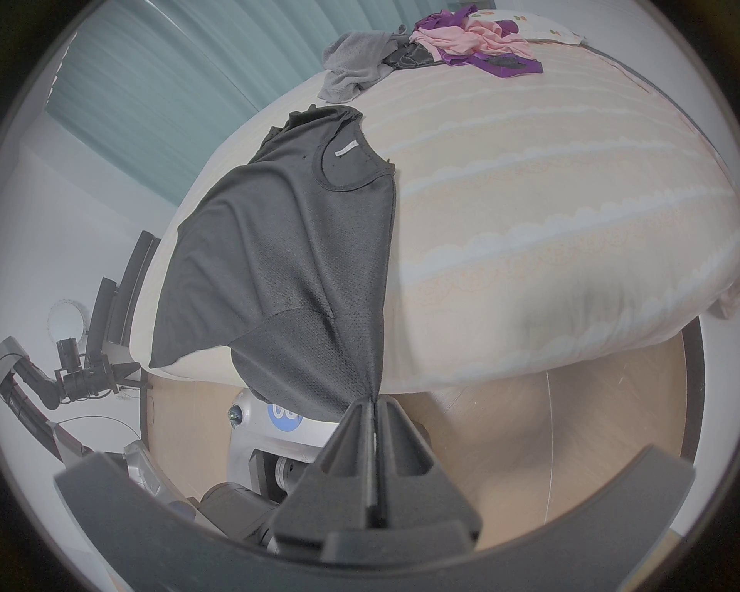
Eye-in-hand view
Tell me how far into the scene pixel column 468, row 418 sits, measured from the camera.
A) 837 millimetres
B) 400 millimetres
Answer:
B
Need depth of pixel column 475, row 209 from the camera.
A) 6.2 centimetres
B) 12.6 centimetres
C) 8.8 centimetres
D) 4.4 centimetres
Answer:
B
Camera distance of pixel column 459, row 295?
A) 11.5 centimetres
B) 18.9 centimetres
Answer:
A
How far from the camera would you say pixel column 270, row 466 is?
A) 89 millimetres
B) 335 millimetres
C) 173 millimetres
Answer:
B
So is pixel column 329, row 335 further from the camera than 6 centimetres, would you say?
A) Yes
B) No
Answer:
A
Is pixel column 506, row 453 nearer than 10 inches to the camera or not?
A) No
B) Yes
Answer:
A
